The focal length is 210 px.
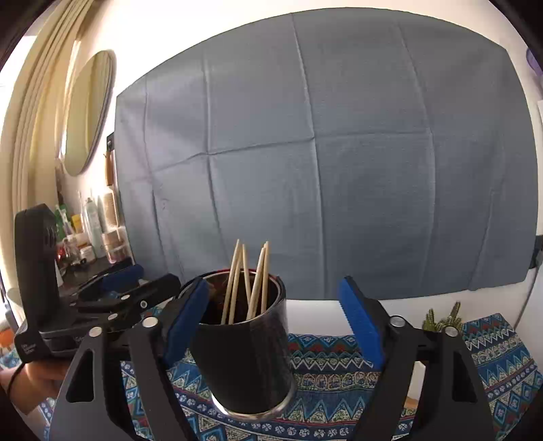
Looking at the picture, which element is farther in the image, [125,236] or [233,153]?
[125,236]

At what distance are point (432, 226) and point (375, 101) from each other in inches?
9.33

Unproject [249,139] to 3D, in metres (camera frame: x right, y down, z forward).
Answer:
(-0.039, -0.157, 0.357)

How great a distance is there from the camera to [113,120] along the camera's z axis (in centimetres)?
47.4

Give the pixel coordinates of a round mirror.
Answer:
(88, 109)

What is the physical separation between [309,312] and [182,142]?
1.463 feet

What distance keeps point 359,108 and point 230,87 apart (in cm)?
24.8

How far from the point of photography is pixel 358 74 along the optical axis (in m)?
0.268

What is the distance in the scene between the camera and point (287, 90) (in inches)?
12.37

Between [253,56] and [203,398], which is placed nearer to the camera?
[203,398]

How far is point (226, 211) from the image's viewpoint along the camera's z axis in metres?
0.405

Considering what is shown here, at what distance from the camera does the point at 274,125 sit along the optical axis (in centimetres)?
33.7

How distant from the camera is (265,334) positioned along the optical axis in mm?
151

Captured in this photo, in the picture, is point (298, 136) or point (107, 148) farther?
point (107, 148)

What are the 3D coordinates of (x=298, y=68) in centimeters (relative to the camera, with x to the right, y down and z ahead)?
(4.9, -28.3, 29.6)

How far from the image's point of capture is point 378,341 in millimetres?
65

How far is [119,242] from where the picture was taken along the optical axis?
55.0cm
